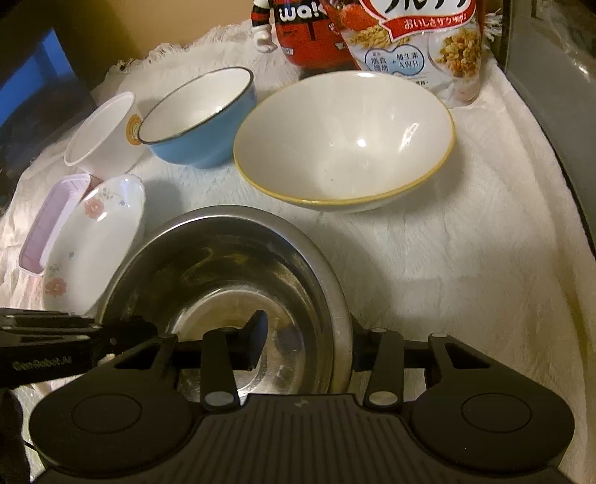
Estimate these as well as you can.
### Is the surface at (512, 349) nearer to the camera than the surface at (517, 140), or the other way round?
The surface at (512, 349).

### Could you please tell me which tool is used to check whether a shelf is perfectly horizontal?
A spirit level.

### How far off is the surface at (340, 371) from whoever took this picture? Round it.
Roughly 4 inches.

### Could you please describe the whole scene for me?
Several bowls and dishes are laid out on a pale cloth, including a shiny metal bowl, a white bowl with a yellow rim and a blue one with a white interior. A food package and a red item stand at the back. A black gripper is visible in the foreground, close to the metal bowl.

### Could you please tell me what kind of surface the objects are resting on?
A surface covered with whitish cloth.

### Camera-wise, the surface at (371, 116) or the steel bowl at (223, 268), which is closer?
The steel bowl at (223, 268).

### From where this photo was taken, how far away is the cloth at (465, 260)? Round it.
Roughly 7 inches.

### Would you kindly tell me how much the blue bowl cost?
Sorry, the photo can't show its price.

